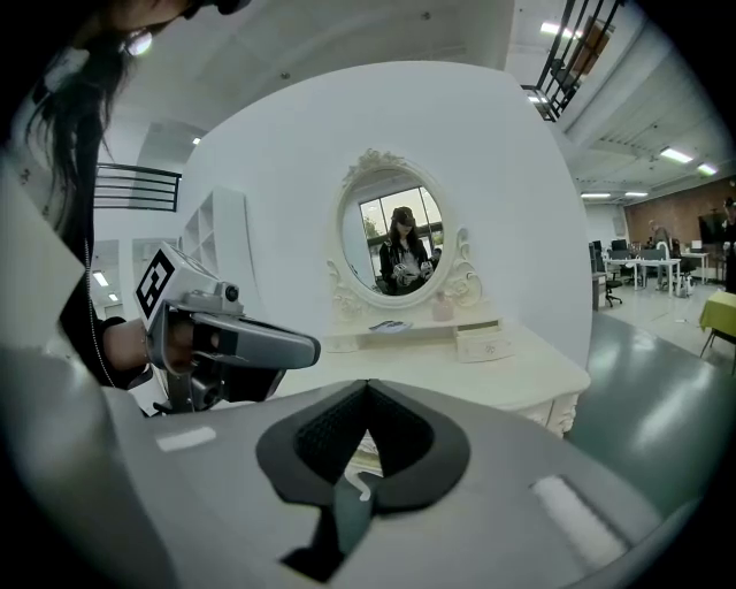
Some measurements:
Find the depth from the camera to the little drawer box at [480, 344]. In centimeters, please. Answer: 42.2 centimeters
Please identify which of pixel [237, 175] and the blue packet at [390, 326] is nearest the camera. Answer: the blue packet at [390, 326]
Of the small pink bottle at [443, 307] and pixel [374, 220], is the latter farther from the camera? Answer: yes
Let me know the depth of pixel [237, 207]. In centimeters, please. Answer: 101.7 centimeters
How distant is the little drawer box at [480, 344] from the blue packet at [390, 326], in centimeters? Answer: 31.9 centimeters
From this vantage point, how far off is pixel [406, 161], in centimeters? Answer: 61.6 centimeters
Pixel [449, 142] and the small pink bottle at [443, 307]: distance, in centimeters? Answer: 68.4 centimeters
